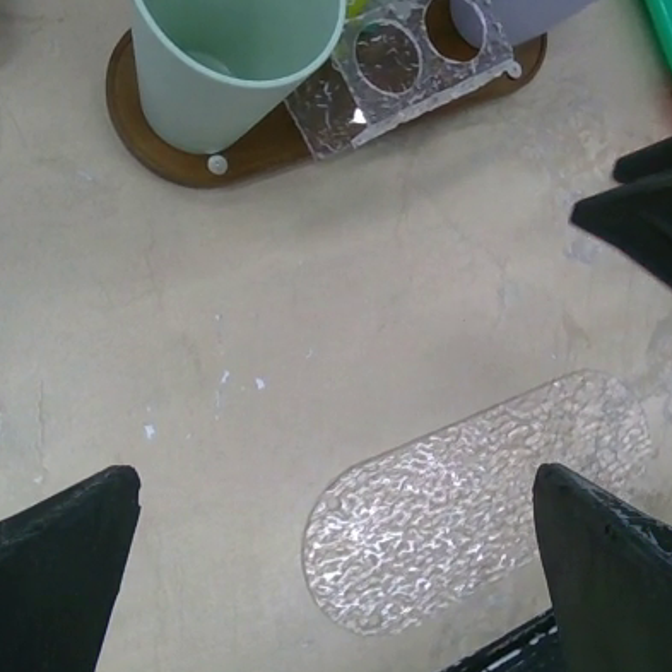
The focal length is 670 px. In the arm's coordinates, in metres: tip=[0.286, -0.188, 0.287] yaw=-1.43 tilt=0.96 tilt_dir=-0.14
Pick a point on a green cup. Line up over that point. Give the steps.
Green cup: at (235, 36)
Going straight down, the gripper lands at: (186, 440)
Offset right in the image ≈ 0.011 m
Offset up in the image ≈ 0.217 m
Image right, in the arm's axes = (cos(yaw), sin(yaw)) = (cos(-1.43), sin(-1.43)) = (0.140, -0.990)
Image up, in the arm's axes = (-sin(yaw), cos(yaw)) = (0.990, 0.140)
Move = offset right × image right + offset up × image up = 0.011 × (0.140, -0.990) + 0.217 × (0.990, 0.140) = (0.216, 0.019) m
New position = tip + move = (0.286, -0.188) + (0.216, 0.019) = (0.502, -0.169) m
Distance to move = √(0.216² + 0.019²) = 0.217 m
Lined up already (within 0.02 m)? 0.217 ≥ 0.02, so no
